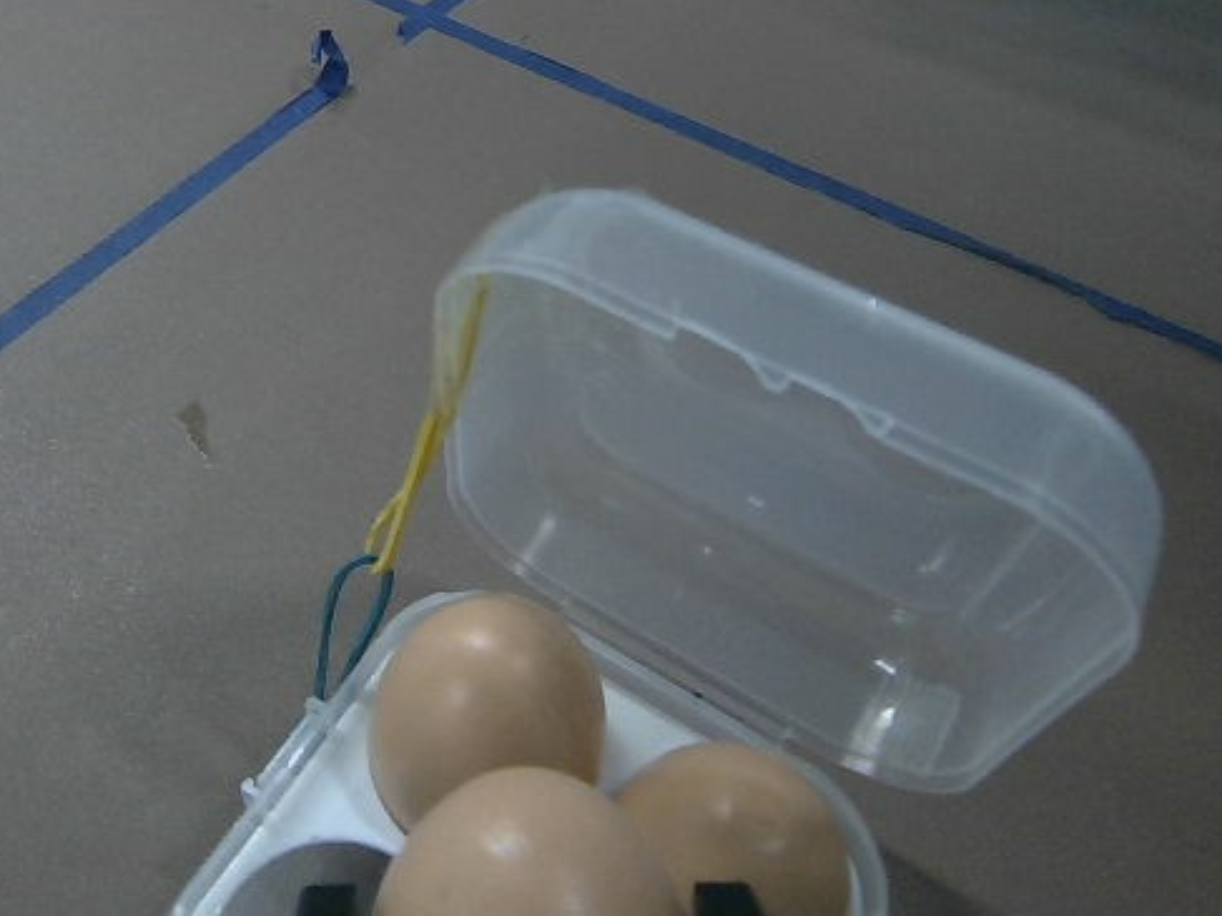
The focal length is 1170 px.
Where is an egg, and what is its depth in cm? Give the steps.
Position in the image: (490, 688)
Edge pixels: (372, 728), (596, 672)
Apparent size = √((596 - 372)² + (728 - 672)²) = 231 px
Physical size ≈ 4.0 cm
Depth = focal length · physical size / apparent size = 1170 · 4.0 / 231 = 20.3 cm
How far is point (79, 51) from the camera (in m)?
0.421
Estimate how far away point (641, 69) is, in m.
0.433
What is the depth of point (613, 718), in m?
0.213
